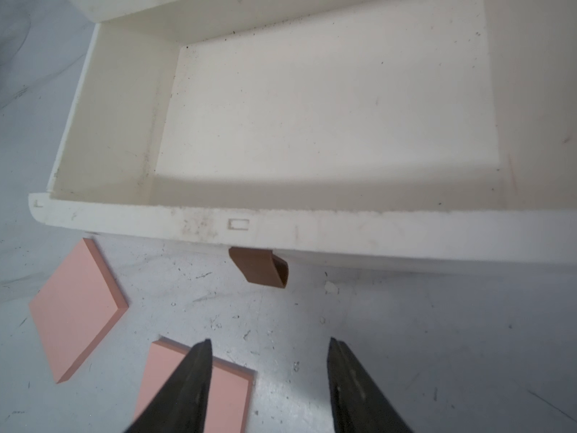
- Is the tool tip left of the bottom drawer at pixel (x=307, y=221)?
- yes
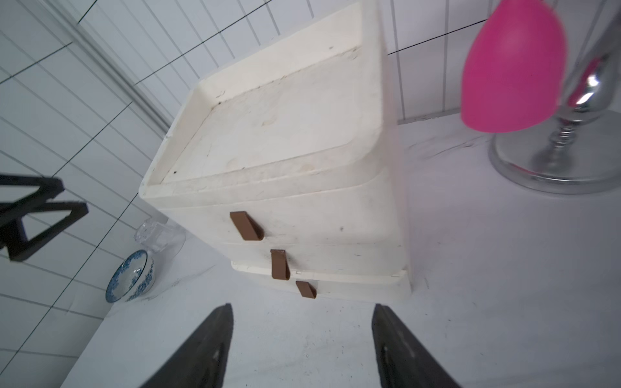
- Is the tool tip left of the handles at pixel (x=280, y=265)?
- no
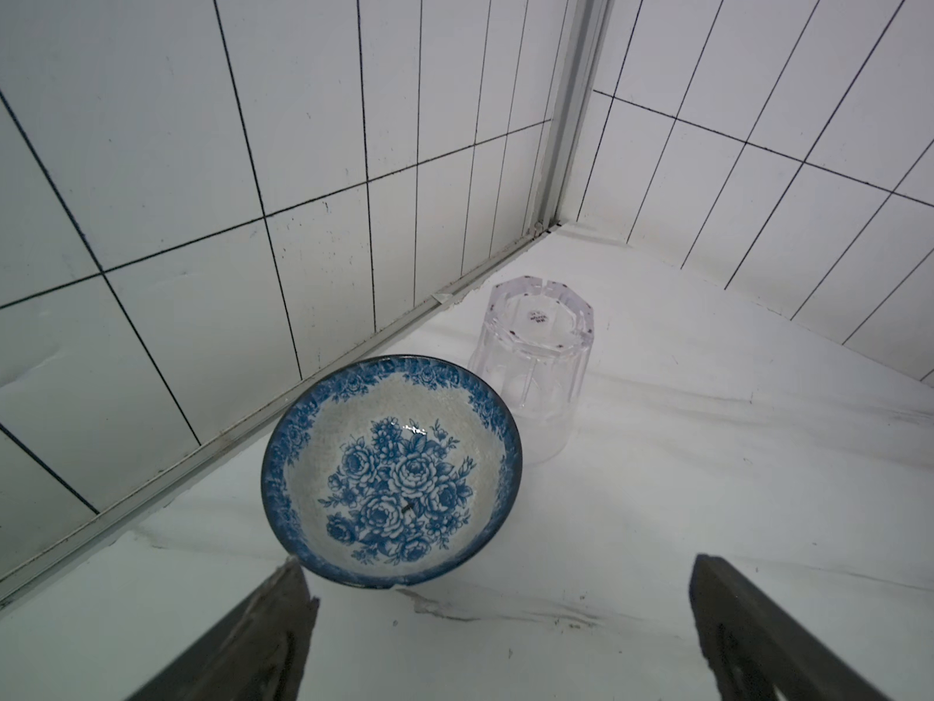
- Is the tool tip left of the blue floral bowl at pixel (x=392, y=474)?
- no
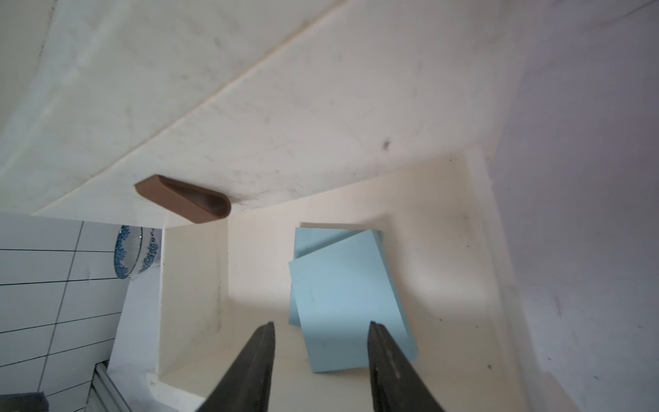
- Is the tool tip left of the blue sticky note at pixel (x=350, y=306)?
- yes
